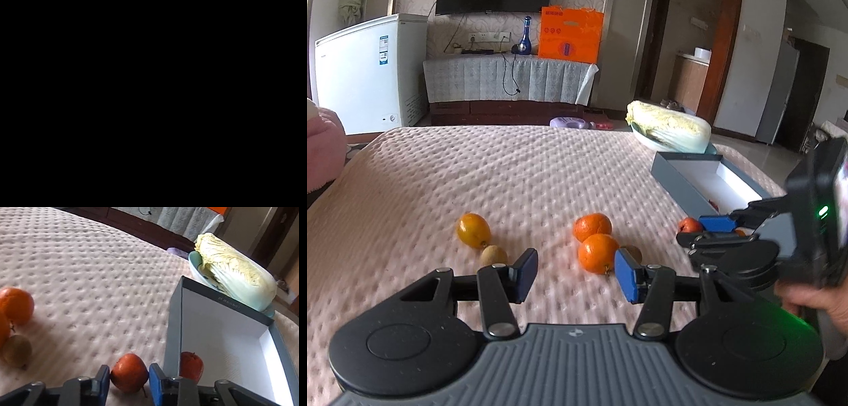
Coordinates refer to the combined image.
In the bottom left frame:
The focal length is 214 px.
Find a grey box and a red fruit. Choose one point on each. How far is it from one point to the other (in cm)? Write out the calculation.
Grey box: pixel (279, 342), depth ≈ 25.0 cm
Red fruit: pixel (128, 372), depth ≈ 13.7 cm
Gap across the image ≈ 22.0 cm
Depth gap = 25.0 − 13.7 = 11.3 cm
Straight-line distance = √(gap across the image² + depth gap²) = √(22.0² + 11.3²) = 24.7 cm
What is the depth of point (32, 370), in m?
0.159
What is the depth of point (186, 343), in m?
0.237
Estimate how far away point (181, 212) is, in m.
1.440
